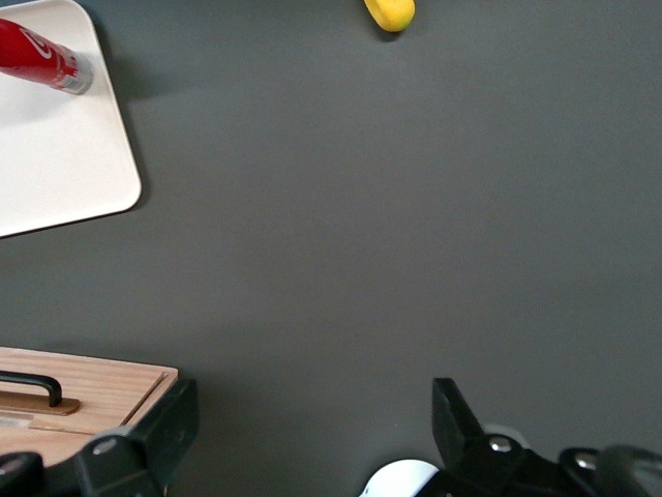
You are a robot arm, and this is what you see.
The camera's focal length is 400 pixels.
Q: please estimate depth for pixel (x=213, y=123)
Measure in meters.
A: 0.524m
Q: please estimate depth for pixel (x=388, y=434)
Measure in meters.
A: 0.628m
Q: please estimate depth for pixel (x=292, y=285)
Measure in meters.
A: 0.572m
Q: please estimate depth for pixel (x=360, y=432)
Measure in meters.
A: 0.625m
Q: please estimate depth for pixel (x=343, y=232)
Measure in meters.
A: 0.564m
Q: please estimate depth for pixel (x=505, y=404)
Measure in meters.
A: 0.634m
